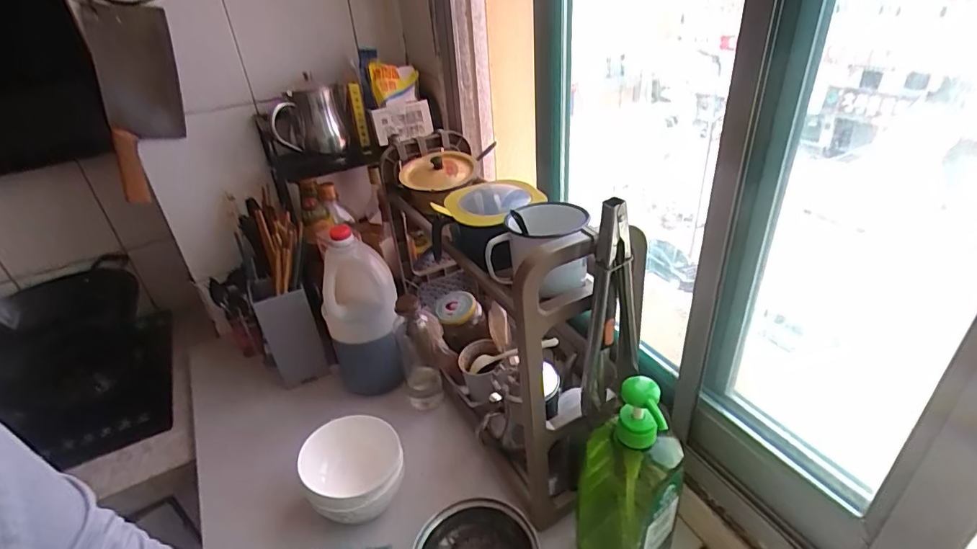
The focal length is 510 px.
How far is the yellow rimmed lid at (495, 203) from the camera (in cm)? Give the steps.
Opposite edges: (440, 214), (542, 192)
True size ~ 12.4 cm
Size in the image = sqrt((542 - 440)**2 + (214 - 192)**2) = 104 px
Depth = focal length * true size / size in the image = 510 * 12.4 / 104 = 60.8 cm
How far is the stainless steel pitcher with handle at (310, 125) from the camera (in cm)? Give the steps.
Opposite edges: (270, 126), (345, 126)
True size ~ 12.4 cm
Size in the image = 345 - 270 = 75 px
Depth = focal length * true size / size in the image = 510 * 12.4 / 75 = 84.3 cm
